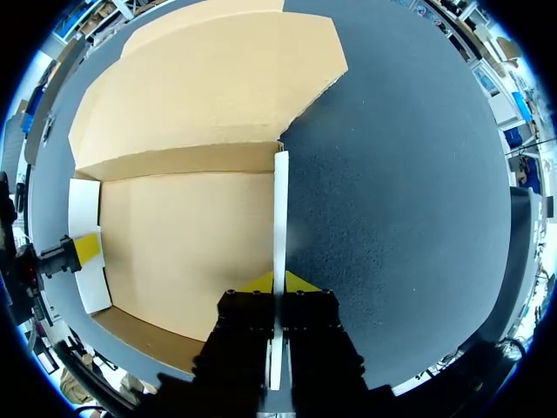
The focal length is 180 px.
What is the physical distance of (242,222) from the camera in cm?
11.4

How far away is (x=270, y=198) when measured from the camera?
115 millimetres

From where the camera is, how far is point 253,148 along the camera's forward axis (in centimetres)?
8.9

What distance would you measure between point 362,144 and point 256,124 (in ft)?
0.266

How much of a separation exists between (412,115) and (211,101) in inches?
6.51

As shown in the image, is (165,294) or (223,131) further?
(165,294)

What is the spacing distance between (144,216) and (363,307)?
185 mm

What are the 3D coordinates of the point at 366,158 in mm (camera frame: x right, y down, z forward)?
(62, -36, 118)

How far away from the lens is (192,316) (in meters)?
0.115

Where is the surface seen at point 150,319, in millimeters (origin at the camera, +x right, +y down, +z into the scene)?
(-122, 103, 115)

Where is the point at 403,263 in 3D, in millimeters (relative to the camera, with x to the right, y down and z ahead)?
(97, 43, 117)

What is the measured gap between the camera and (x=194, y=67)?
0.077m

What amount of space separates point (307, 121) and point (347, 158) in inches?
1.53

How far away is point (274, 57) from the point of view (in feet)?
0.258

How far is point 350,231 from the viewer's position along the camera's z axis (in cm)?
11.7

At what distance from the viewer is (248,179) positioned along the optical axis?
115mm

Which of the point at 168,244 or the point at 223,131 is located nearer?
the point at 223,131

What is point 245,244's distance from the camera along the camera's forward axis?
0.114m

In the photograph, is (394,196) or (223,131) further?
(394,196)

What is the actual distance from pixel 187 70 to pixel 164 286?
15.6 centimetres

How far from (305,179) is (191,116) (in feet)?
0.260
